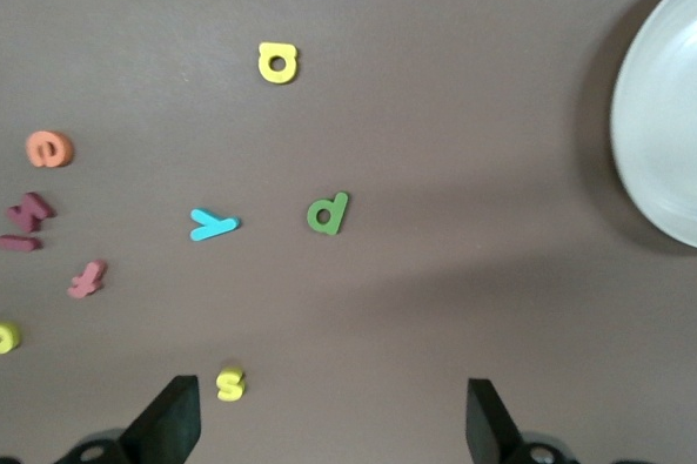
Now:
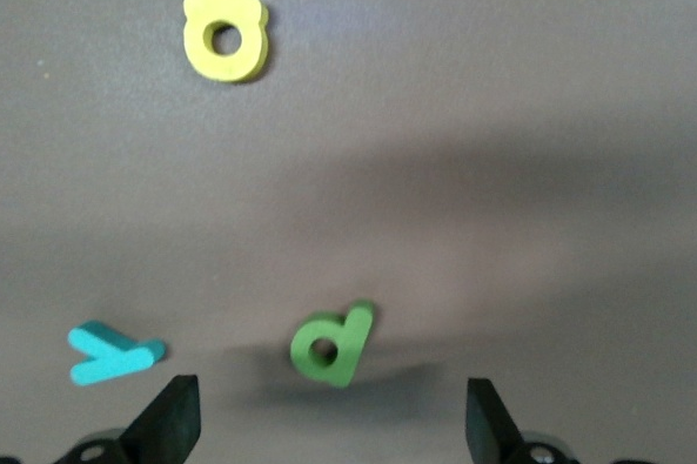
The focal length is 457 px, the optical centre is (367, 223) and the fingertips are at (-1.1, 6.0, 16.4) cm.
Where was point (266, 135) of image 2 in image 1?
[295, 109]
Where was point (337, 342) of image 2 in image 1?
[330, 211]
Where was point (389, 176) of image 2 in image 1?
[355, 128]
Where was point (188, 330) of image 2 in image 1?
[253, 209]
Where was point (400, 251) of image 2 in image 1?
[361, 166]
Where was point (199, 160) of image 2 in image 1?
[262, 121]
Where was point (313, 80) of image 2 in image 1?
[318, 83]
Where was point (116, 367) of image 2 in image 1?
[216, 229]
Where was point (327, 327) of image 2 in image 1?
[325, 203]
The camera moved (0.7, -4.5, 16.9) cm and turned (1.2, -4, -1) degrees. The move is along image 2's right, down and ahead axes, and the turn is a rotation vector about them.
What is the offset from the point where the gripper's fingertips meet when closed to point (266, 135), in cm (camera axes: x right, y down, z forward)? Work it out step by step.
Same point in image 1: (295, 109)
Lens distortion: small
Corrected for the turn = (295, 109) rotated by (-1.2, 4, 1) degrees = (330, 119)
Disparity in x = 330 − 266 = 64 px
Pixels from centre = 330 − 367 = -37 px
Depth = (focal length × move right − pixels from centre × move ahead) ÷ disparity = (457 × 0.7 − (-37) × 16.9) ÷ 64 = (319.9 − (-625.3)) ÷ 64 = 945.2 ÷ 64 = 14.8 cm
Right of the camera = (x − centre x) × depth ÷ focal length = (266 − 367) × 14.8 ÷ 457 = -3.3 cm
Down from the camera = (y − centre y) × depth ÷ focal length = (135 − 223) × 14.8 ÷ 457 = -2.8 cm
Offset = (right, down, depth) − fingertips = (-3.3, -2.8, 14.8) − (-1.1, 6.0, 16.4) = (-2.2, -8.8, -1.6) cm
Between the fingers? no
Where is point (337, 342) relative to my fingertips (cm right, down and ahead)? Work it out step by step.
Same point in image 1: (330, 211)
Lens distortion: small
Corrected for the turn = (330, 211) rotated by (-1.2, 4, 1) degrees = (362, 220)
Disparity in y = 220 − 342 = -122 px
Pixels from centre = 220 − 223 = -3 px
Depth = (focal length × move down − pixels from centre × move ahead) ÷ disparity = (457 × (-4.5) − (-3) × 16.9) ÷ (-122) = (-2056.5 − (-50.7)) ÷ (-122) = -2005.8 ÷ (-122) = 16.4 cm
Right of the camera = (x − centre x) × depth ÷ focal length = (337 − 367) × 16.4 ÷ 457 = -1.1 cm
Down from the camera = (y − centre y) × depth ÷ focal length = (342 − 223) × 16.4 ÷ 457 = 4.3 cm
Offset = (right, down, depth) − fingertips = (-1.1, 4.3, 16.4) − (-1.1, 6.0, 16.4) = (0.0, -1.7, 0.0) cm
Between the fingers? maybe
